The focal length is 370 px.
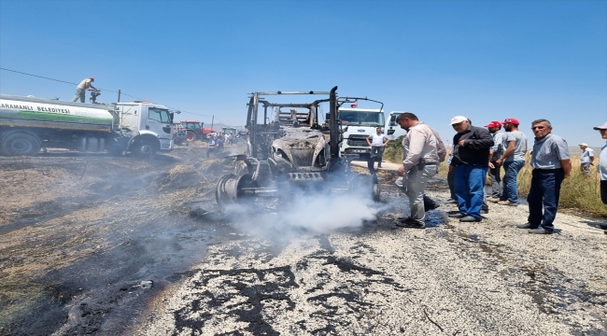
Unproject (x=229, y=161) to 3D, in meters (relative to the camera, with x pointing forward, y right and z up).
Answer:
(13.95, -2.78, 0.23)

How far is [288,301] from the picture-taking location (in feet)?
9.69

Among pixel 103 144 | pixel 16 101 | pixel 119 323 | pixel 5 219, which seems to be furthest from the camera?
pixel 103 144

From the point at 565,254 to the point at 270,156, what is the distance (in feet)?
15.7

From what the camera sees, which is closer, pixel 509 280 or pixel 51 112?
pixel 509 280

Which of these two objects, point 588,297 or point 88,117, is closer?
point 588,297

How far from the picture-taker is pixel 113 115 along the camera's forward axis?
15.7m

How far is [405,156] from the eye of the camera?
539 centimetres

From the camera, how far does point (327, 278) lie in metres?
3.41

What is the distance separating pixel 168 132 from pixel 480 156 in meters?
15.5

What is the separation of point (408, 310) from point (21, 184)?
9.89 meters

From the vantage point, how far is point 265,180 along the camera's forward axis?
21.4 feet

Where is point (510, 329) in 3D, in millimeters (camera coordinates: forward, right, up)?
(2576, 1429, -1113)

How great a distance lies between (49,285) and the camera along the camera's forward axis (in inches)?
126

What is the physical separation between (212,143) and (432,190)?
14708mm

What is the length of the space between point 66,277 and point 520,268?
4.36 meters

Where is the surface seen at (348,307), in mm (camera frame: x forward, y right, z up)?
(2854, 346, -1068)

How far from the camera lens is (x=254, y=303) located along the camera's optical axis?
2895 millimetres

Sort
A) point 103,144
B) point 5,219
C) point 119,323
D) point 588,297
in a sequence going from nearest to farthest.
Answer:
point 119,323
point 588,297
point 5,219
point 103,144

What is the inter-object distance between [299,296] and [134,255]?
2092 mm

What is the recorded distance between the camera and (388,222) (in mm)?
5781

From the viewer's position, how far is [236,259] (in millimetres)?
3922

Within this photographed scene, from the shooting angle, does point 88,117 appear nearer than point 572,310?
No
